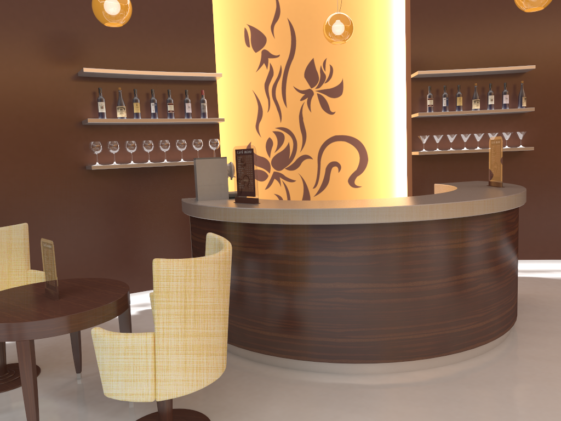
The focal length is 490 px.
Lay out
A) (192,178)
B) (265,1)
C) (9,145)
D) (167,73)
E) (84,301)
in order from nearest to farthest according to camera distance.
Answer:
(84,301) < (9,145) < (167,73) < (192,178) < (265,1)

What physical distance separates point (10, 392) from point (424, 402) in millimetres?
2578

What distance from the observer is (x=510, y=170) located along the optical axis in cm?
559

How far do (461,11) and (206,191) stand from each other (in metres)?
3.68

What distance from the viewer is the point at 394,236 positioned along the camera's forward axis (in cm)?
302

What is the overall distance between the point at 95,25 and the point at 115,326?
2.79 metres

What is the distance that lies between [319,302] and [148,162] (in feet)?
8.24

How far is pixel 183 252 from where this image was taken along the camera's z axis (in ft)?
16.9

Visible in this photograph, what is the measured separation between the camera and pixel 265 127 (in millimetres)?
6043

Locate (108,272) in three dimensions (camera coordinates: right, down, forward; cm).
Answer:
(-170, 62, 481)

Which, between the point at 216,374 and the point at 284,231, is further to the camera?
the point at 284,231

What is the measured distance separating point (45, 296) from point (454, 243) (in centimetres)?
252

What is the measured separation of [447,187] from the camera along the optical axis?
14.6 feet

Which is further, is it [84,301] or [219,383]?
[219,383]

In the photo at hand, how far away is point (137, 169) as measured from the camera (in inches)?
192

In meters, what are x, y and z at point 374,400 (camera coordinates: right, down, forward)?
(0.55, 1.10, 2.82)

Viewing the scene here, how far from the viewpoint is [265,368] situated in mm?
3311

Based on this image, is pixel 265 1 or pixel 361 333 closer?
pixel 361 333

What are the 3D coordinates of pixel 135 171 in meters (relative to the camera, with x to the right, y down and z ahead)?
(-1.46, -0.39, 4.87)

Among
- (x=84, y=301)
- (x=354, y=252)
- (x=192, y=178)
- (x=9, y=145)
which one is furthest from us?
(x=192, y=178)

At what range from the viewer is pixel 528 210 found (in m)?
5.62

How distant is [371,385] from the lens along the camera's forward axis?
3002mm

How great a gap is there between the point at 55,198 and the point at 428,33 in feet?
14.1
